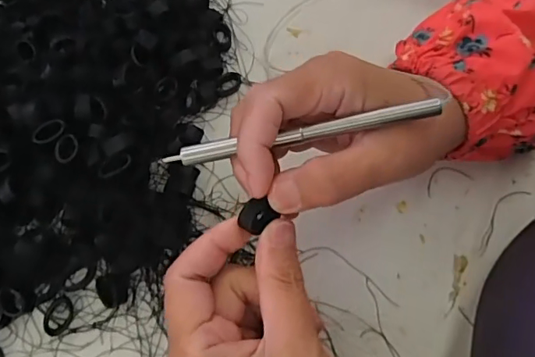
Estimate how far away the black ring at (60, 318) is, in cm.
28.8
